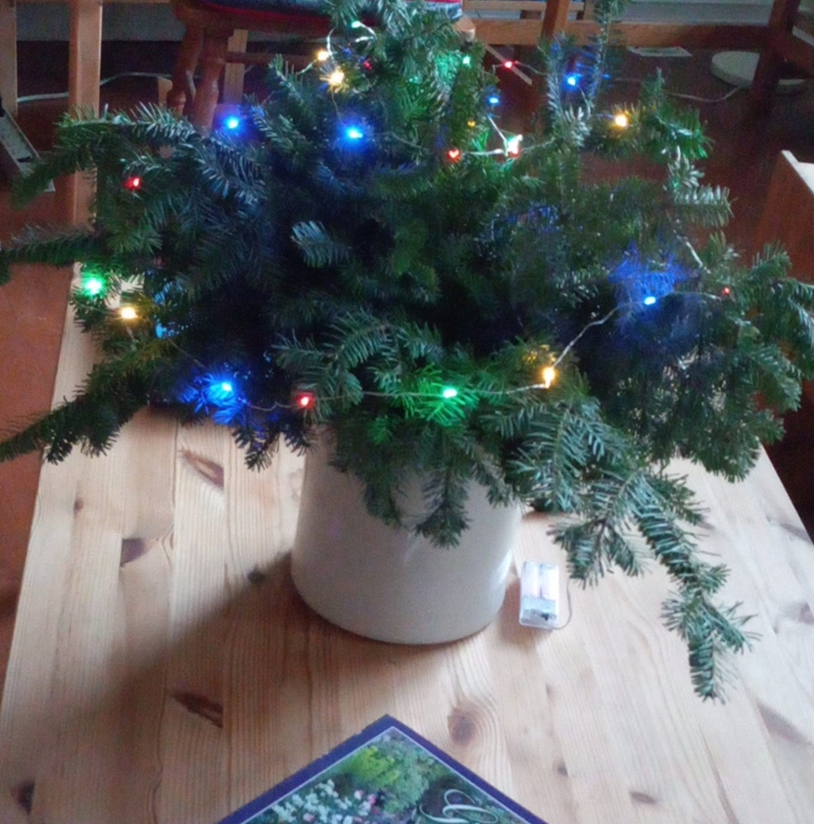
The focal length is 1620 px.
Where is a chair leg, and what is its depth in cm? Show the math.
Pixel: (210, 78)
Edge pixels: (201, 125), (218, 31)
Size in the image = sqrt((218 - 201)^2 + (125 - 31)^2) = 96 px
Real size: about 13.6 cm
Distance from the camera = focal length * real size / size in the image = 1620 * 13.6 / 96 = 229.5 cm
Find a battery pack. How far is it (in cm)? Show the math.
Pixel: (539, 595)
Edge pixels: (539, 564), (541, 628)
Size in the image = sqrt((541 - 539)^2 + (628 - 564)^2) = 64 px
Real size: about 6.0 cm
Distance from the camera = focal length * real size / size in the image = 1620 * 6.0 / 64 = 151.9 cm
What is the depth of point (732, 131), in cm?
345.9
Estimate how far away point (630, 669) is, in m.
1.485
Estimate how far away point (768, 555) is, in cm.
158.3
